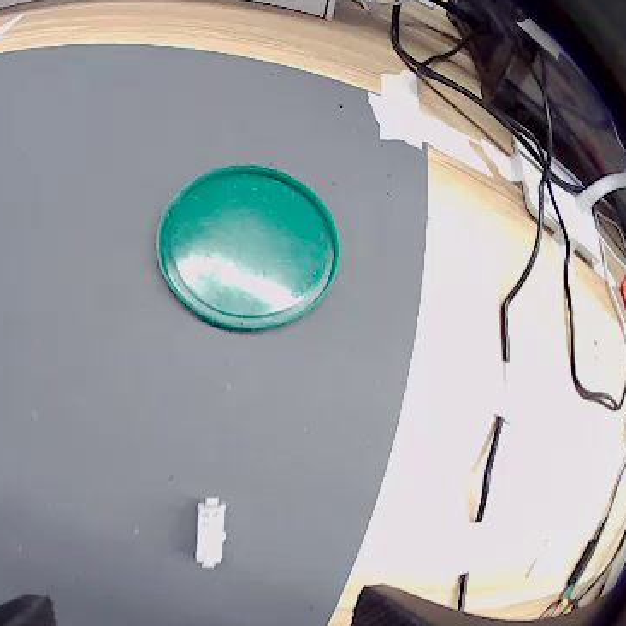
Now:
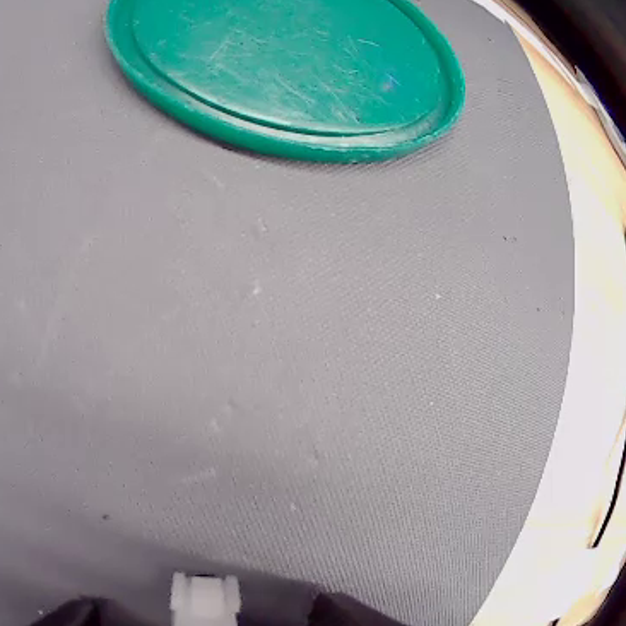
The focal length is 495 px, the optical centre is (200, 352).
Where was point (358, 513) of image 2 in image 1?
[276, 470]
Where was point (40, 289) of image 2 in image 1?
[143, 384]
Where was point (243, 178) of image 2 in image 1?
[222, 336]
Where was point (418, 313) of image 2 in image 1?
[297, 386]
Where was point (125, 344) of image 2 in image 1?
[179, 404]
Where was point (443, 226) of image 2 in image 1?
[313, 346]
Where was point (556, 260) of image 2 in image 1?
[394, 347]
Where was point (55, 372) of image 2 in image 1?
[151, 416]
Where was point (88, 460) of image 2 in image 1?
[164, 450]
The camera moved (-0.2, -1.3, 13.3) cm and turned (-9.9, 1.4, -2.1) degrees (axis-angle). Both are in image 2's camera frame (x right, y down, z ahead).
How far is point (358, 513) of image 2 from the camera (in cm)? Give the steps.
Same point in image 1: (276, 470)
Lens distortion: too large to triangulate
Estimated depth: about 8.0 cm
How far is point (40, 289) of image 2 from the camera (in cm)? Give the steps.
Same point in image 1: (143, 384)
Lens distortion: too large to triangulate
Estimated depth: about 8.1 cm
